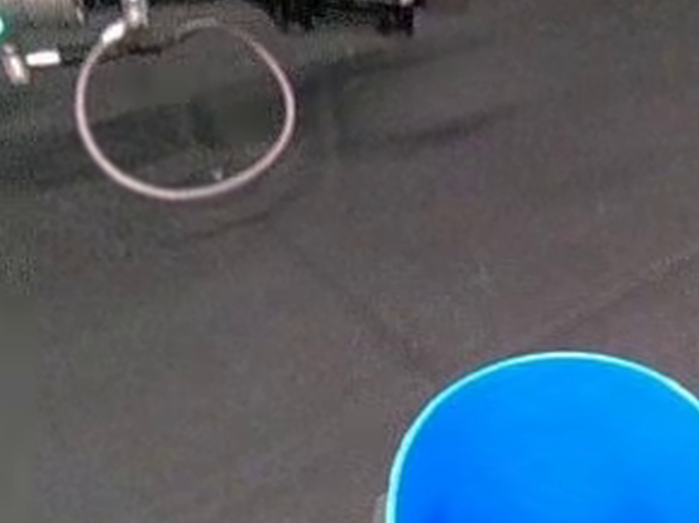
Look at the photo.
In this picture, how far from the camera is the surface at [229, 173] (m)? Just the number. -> 0.443
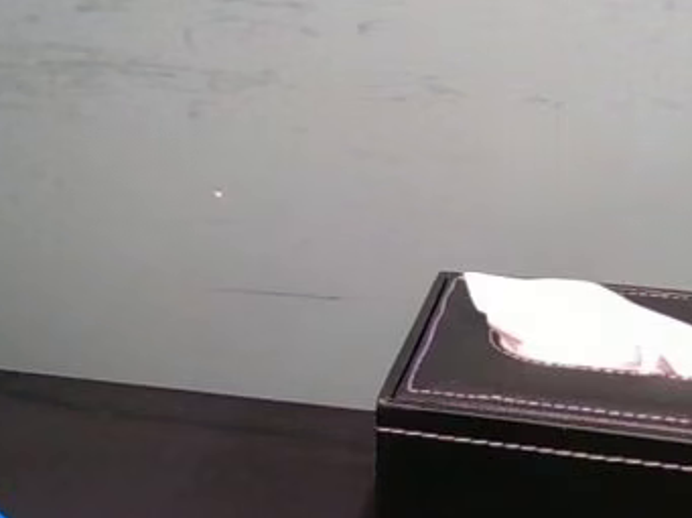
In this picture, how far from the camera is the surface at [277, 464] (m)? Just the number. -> 0.391
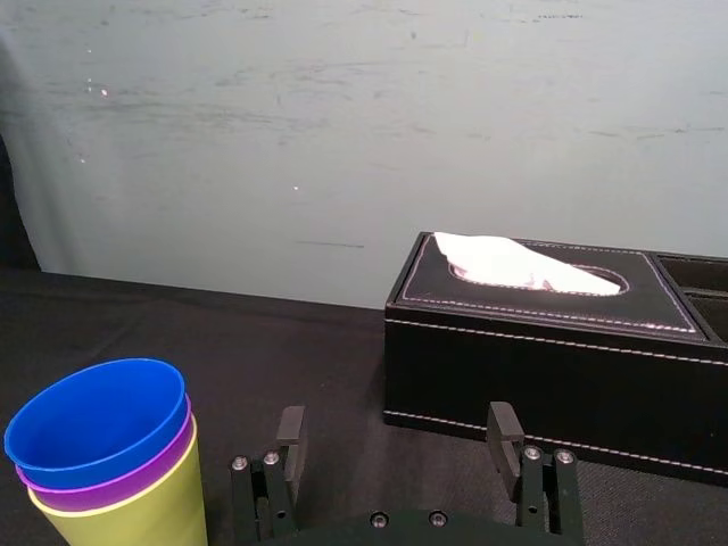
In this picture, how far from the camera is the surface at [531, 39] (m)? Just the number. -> 0.525
